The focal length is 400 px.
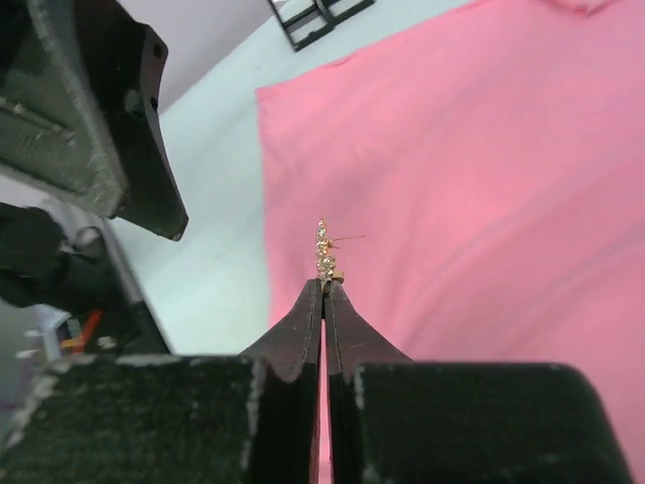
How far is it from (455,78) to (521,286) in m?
0.254

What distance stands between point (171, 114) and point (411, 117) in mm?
426

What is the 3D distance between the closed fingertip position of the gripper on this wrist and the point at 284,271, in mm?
241

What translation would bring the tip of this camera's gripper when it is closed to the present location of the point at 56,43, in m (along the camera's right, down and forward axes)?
(-0.102, -0.094, 0.000)

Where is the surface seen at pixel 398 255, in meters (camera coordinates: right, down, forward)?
(0.063, 0.010, 0.349)

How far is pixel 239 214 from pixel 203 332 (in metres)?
0.142

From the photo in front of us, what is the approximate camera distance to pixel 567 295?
0.276 m

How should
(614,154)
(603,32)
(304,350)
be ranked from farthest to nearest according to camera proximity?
1. (603,32)
2. (614,154)
3. (304,350)

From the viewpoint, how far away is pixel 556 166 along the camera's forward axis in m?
0.330

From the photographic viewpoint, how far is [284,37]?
63.3 centimetres

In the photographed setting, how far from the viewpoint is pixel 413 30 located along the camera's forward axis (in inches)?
19.77

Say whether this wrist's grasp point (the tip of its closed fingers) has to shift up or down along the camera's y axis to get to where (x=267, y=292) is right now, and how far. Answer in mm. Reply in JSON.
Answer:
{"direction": "down", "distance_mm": 31}

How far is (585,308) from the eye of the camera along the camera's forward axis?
268 millimetres

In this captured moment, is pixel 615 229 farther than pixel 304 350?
Yes

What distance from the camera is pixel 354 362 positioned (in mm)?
75

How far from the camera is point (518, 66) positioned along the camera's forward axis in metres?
0.403

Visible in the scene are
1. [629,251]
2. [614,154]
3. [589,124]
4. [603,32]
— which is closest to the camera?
[629,251]

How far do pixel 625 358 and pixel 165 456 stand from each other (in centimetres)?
30.0

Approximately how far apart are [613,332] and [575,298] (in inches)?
1.16

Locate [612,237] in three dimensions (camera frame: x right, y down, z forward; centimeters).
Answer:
(20.7, -0.5, 28.3)

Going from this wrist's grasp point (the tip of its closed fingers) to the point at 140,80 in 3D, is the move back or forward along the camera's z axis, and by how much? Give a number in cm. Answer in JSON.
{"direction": "forward", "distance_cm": 4.9}

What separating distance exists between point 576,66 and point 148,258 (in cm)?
51.3

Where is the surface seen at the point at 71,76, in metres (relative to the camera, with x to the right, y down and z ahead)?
(-0.099, -0.065, 0.151)

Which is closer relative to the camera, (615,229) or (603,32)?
(615,229)

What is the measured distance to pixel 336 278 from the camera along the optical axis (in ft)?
0.483

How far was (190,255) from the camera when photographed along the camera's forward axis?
1.514 ft
